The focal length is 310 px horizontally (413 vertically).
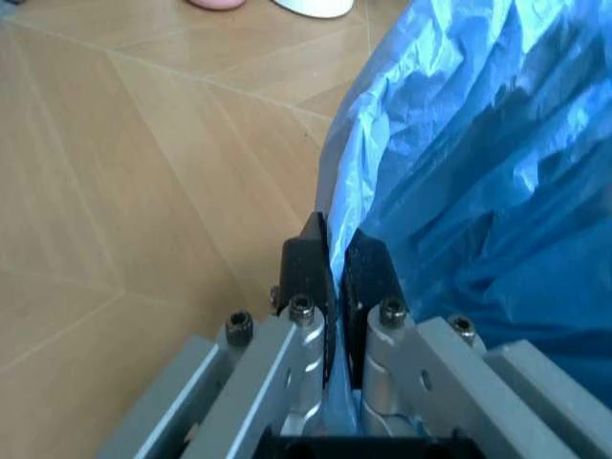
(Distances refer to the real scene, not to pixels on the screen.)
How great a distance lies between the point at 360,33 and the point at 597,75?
0.885 metres

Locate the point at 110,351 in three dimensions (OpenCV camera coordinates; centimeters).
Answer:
(-26.2, 12.1, 41.5)

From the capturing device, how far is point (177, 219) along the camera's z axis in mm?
527

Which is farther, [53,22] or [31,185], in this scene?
[53,22]

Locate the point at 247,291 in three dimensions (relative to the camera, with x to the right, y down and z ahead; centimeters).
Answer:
(-9.2, 7.2, 49.8)

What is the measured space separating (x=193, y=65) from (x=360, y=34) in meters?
0.512

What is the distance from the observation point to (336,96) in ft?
2.566

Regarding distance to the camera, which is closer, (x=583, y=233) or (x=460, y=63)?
(x=460, y=63)

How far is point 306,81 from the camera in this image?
2.559 ft

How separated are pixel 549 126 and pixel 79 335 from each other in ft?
1.725

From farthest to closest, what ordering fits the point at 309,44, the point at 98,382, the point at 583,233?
the point at 309,44 > the point at 98,382 > the point at 583,233

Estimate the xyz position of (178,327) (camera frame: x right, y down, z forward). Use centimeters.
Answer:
(-18.3, 10.5, 44.9)

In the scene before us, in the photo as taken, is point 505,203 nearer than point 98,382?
Yes

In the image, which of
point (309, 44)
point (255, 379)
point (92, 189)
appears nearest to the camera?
point (255, 379)

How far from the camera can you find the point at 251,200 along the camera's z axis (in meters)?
0.579

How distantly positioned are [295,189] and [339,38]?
0.486 m

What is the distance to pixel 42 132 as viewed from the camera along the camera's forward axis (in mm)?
545

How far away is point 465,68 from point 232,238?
0.439m

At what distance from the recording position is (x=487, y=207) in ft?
0.666

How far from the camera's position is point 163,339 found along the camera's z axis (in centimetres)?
43.7

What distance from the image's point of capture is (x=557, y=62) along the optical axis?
16.3 cm

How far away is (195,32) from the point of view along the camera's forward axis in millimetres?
771

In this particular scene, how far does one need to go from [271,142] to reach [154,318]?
0.347 meters
